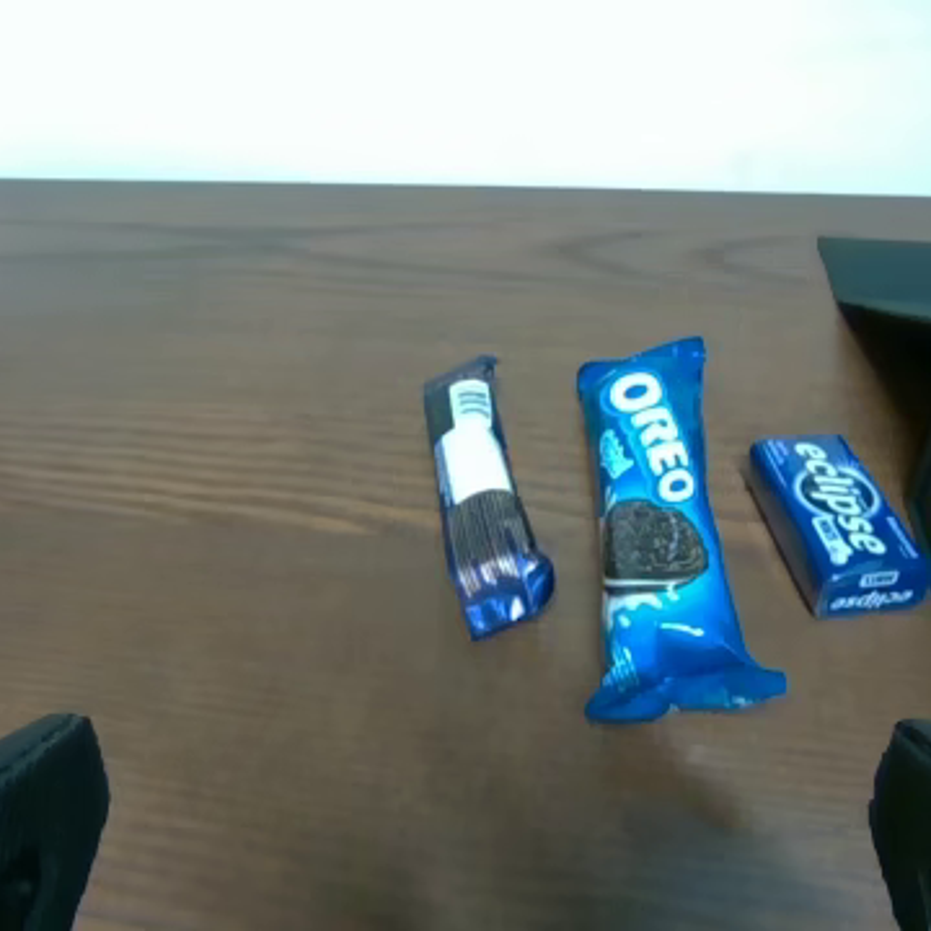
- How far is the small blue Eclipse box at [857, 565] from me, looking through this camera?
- 11.2 in
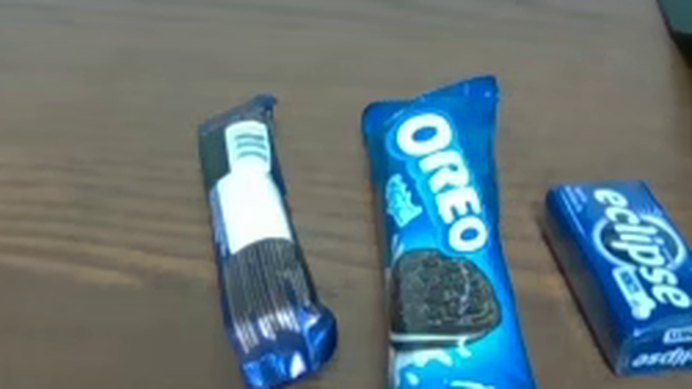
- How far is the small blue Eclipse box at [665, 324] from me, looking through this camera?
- 11.2 in
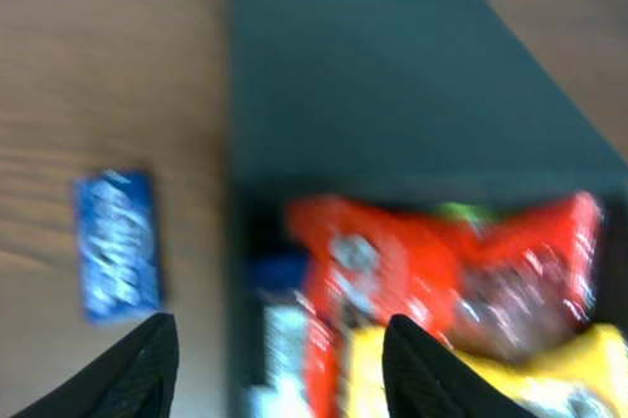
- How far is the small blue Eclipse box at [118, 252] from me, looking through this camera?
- 8.3 in
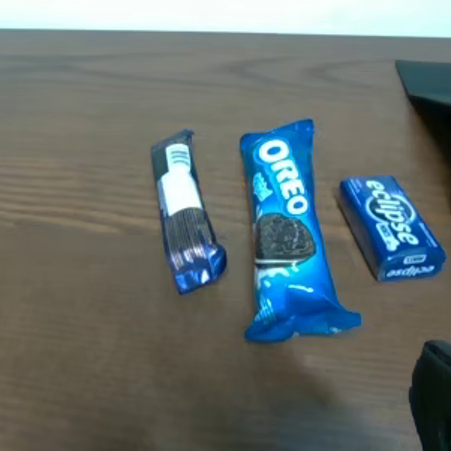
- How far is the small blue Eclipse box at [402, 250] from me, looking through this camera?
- 11.2 in
